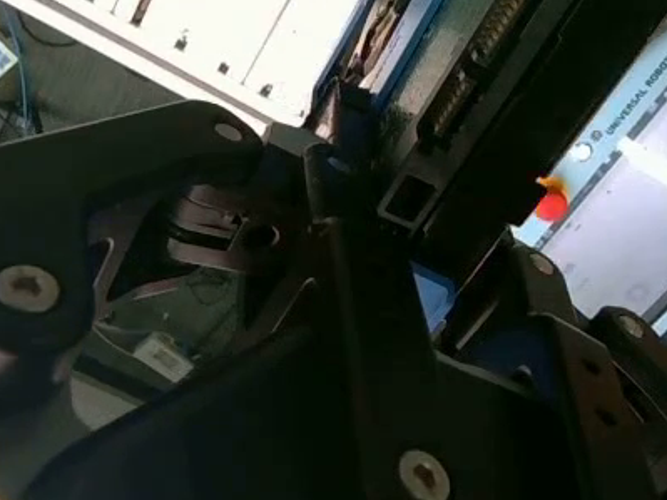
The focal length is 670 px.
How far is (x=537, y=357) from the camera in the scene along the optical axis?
0.325 feet

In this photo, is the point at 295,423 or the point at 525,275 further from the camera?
the point at 525,275

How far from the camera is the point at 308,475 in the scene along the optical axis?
6.8 centimetres

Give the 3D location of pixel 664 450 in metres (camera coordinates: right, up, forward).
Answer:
(0.051, -0.031, 0.102)

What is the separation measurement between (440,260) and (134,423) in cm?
7.2

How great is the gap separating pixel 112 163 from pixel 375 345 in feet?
0.144

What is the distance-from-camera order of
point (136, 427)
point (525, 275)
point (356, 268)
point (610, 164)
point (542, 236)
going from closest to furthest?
point (136, 427) < point (356, 268) < point (525, 275) < point (610, 164) < point (542, 236)

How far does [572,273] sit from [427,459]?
0.595m

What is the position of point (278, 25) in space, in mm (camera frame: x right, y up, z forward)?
(-45, 184, 535)

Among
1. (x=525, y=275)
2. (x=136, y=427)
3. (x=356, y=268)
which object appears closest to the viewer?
(x=136, y=427)

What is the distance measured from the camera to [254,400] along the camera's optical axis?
0.073m

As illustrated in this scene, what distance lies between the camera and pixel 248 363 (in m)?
0.077

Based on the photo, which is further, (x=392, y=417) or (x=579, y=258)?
(x=579, y=258)

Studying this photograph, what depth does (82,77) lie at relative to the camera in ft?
4.787

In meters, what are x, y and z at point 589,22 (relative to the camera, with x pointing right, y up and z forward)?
(0.040, 0.035, 0.099)

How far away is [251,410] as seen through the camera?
7.2 centimetres

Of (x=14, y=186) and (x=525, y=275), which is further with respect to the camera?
(x=525, y=275)

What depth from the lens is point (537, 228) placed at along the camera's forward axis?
58.9 cm

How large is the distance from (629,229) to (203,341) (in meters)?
1.469

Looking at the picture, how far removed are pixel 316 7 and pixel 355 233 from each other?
18.46 inches

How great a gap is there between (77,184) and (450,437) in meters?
0.054

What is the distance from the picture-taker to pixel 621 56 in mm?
101

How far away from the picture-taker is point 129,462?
2.44 inches
